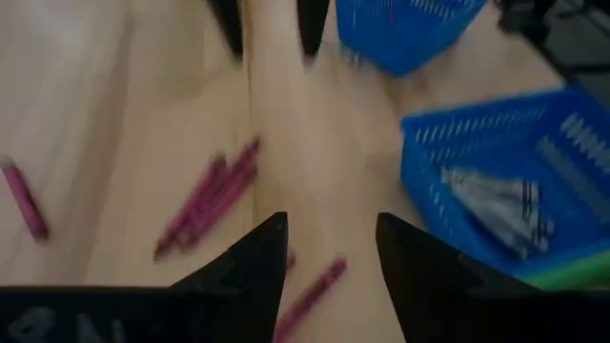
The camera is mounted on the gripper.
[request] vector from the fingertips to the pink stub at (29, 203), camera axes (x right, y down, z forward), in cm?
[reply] (-21.1, 0.2, 11.1)
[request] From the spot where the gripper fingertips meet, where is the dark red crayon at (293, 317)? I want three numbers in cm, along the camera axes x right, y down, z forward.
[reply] (-1.9, 6.9, 7.9)
